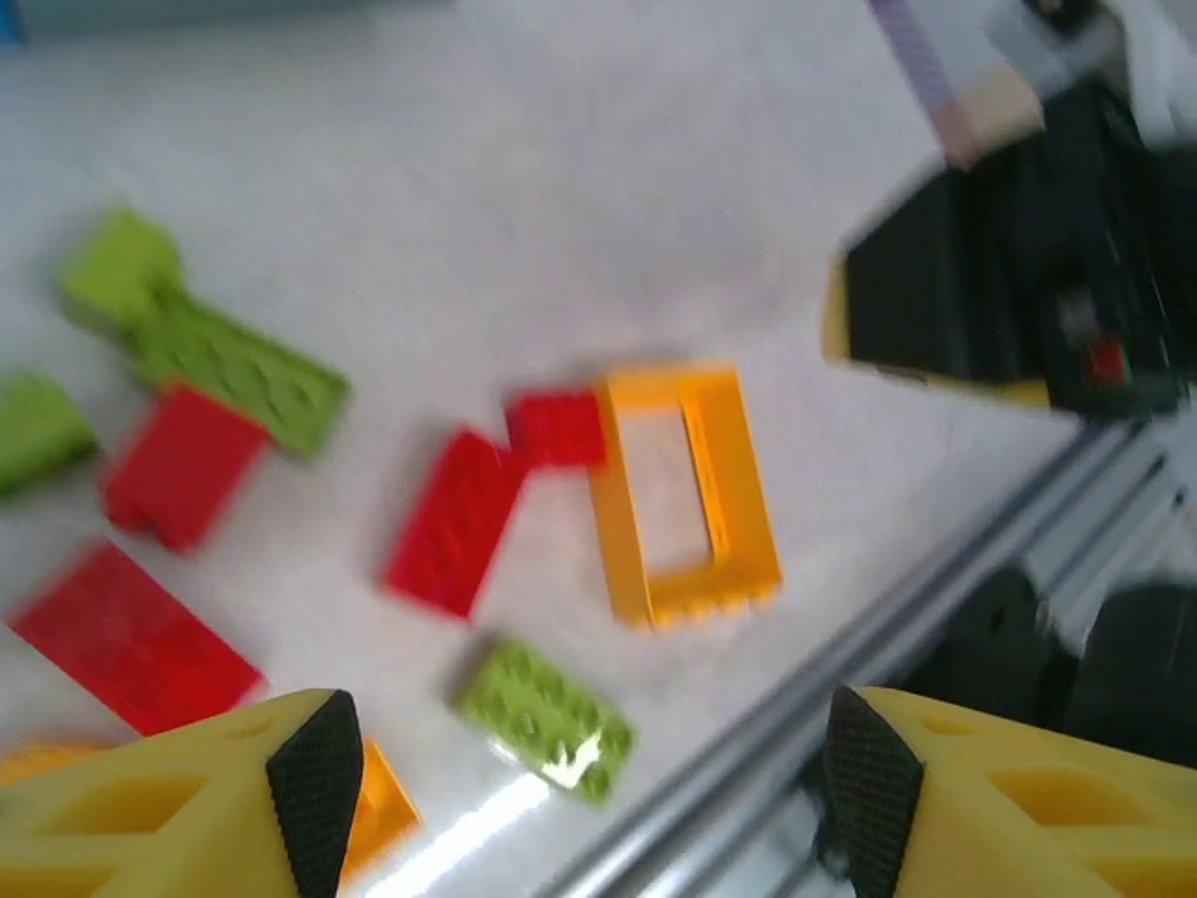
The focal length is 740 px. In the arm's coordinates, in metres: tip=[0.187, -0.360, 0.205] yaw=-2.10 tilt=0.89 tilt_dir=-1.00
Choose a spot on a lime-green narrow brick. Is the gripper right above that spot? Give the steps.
Lime-green narrow brick: pixel (563, 730)
Where the gripper would land: (325, 706)
Offset right in the image ≈ 0.082 m
Offset up in the image ≈ -0.009 m
Image right, in the arm's axes = (cos(yaw), sin(yaw)) = (cos(-2.10), sin(-2.10)) = (-0.505, -0.863)
Image up, in the arm's axes = (-sin(yaw), cos(yaw)) = (0.863, -0.505)
Move = offset right × image right + offset up × image up = 0.082 × (-0.505, -0.863) + (-0.009) × (0.863, -0.505) = (-0.049, -0.066) m
Goal = tip + move = (0.187, -0.360) + (-0.049, -0.066) = (0.138, -0.426) m
Distance to move = √((-0.049)² + (-0.066)²) = 0.082 m
Lined up (within 0.02 m)? 0.082 ≥ 0.02, so no
